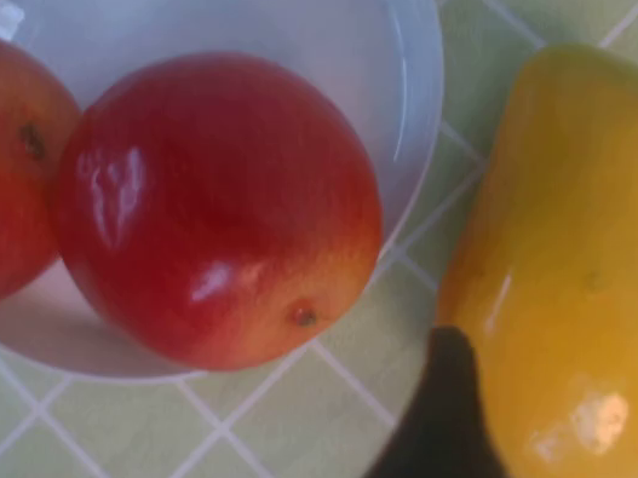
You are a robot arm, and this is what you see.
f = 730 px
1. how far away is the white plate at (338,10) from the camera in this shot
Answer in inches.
Looks like 9.4 in.
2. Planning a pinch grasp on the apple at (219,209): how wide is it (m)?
Probably around 0.077 m.
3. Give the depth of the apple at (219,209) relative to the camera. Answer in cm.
It's 16.2 cm away.
